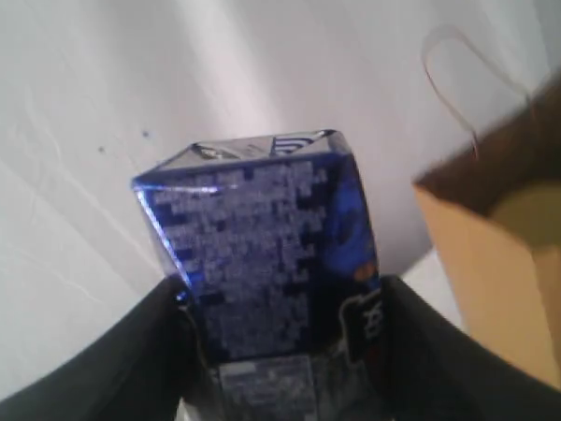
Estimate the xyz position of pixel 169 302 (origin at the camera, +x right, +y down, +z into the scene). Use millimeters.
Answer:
(-24, 20, 100)

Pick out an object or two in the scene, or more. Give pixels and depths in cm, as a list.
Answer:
- brown paper bag [500, 253]: 33.8 cm
- small blue-white carton [256, 225]: 8.5 cm

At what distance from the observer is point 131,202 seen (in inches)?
24.66

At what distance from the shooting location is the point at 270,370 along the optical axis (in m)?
0.094

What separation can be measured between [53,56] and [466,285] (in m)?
0.518

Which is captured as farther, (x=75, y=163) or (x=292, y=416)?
(x=75, y=163)

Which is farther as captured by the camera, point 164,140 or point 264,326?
point 164,140

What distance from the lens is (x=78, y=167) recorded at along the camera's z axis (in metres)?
0.593

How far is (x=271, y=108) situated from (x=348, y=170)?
54.3cm

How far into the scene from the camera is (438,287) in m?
0.698

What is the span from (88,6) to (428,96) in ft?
1.493

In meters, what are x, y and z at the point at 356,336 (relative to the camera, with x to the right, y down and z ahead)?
(0.016, 0.026, 0.097)

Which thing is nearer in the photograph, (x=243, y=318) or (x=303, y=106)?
(x=243, y=318)

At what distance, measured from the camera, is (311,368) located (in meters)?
0.095

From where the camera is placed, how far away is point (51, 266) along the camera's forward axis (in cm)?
62.4

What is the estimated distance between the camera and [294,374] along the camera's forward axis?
0.095 m

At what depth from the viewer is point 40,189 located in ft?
1.926

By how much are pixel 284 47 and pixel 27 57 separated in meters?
0.308
